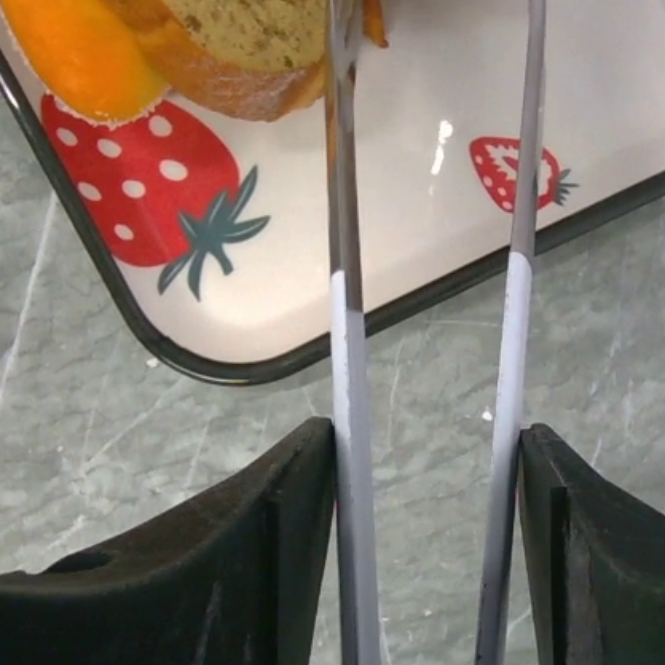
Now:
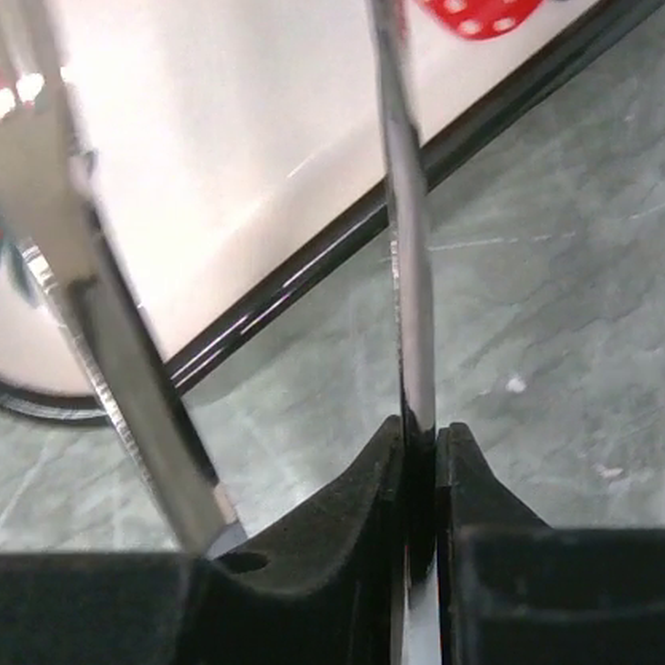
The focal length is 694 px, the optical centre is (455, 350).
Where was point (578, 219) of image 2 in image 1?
[542, 322]
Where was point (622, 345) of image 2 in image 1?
[554, 402]
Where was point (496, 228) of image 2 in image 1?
[496, 318]
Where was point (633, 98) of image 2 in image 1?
[583, 263]
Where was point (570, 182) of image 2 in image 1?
[542, 301]
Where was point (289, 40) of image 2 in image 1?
[407, 186]
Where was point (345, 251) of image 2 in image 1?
[415, 309]
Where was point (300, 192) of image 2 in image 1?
[391, 270]
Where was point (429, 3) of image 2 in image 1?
[489, 188]
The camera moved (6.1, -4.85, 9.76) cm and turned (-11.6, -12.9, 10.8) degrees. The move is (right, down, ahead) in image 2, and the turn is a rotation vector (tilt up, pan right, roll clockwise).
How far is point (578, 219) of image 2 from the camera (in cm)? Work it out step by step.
Match in image 1: (542, 322)
Lens distortion: small
With the camera's turn undone = (542, 322) rotated by (11.6, 12.9, -10.8) degrees = (692, 139)
Shift in x = 692 - 578 = 114 px
Pixels from centre = 692 - 455 = 237 px
Depth = (focal length * move right - pixels from centre * move ahead) / shift = (694 * 6.1 - 237 * 9.76) / 114 = (4233.4 - 2313.12) / 114 = 1920.28 / 114 = 16.8 cm
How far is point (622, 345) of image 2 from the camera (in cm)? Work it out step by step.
Match in image 1: (554, 402)
Lens distortion: small
With the camera's turn undone = (554, 402) rotated by (11.6, 12.9, -10.8) degrees = (718, 224)
Shift in y = 224 - 345 = -121 px
Pixels from centre = 224 - 350 = -126 px
Depth = (focal length * move down - pixels from centre * move ahead) / shift = (694 * (-4.85) - (-126) * 9.76) / (-121) = (-3365.9 - (-1229.76)) / (-121) = -2136.14 / (-121) = 17.7 cm
